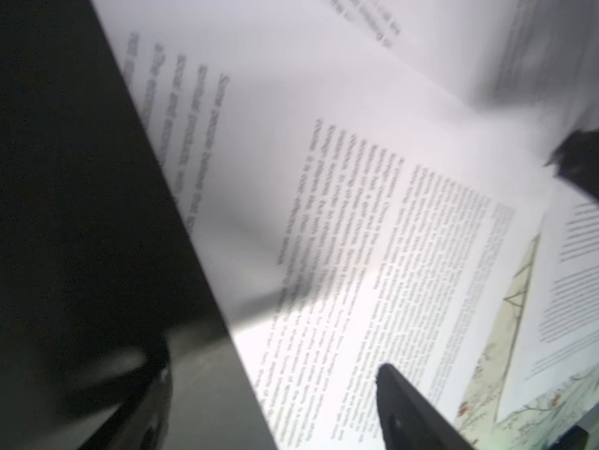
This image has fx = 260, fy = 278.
depth at pixel 480,59: 5.1 in
distance pixel 480,59 to pixel 533,43: 1.5 in
foreground pick, pixel 427,353 vs pixel 196,156: Pixel 196,156
estimated depth of pixel 533,43: 5.7 in
lens-to-pixel 210,361 distance: 3.9 in
estimated depth of pixel 465,273: 6.5 in
pixel 162,50 z distance from camera: 2.9 in
